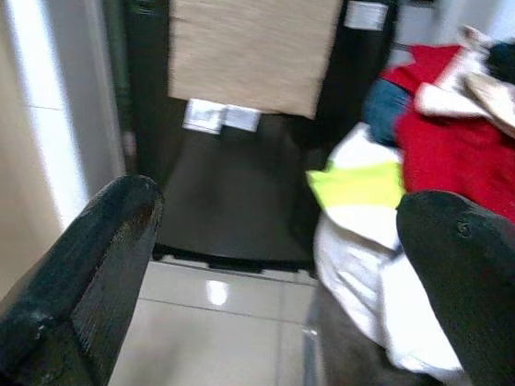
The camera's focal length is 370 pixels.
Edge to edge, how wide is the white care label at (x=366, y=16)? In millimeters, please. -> 44
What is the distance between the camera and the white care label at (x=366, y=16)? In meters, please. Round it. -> 0.66
